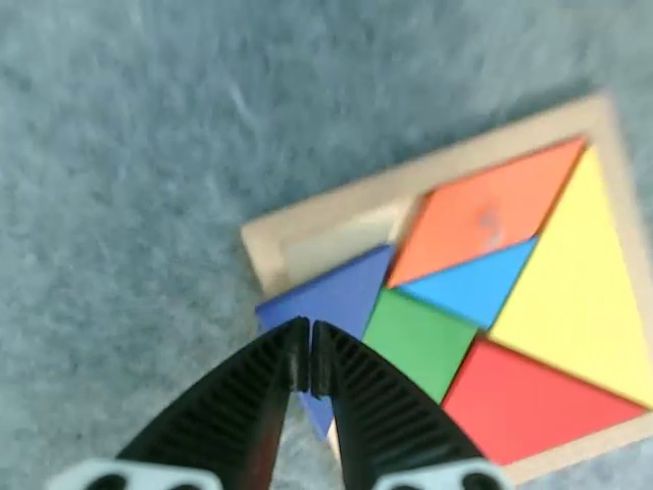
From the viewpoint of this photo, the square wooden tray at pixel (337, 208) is 14.3 cm away.
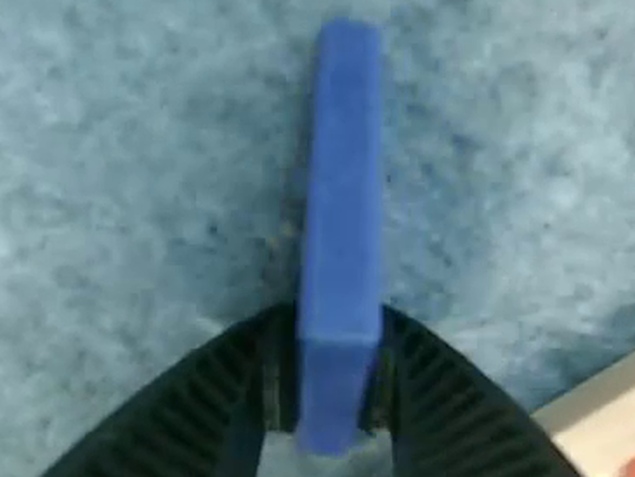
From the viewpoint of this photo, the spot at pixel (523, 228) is 11.6 cm away.
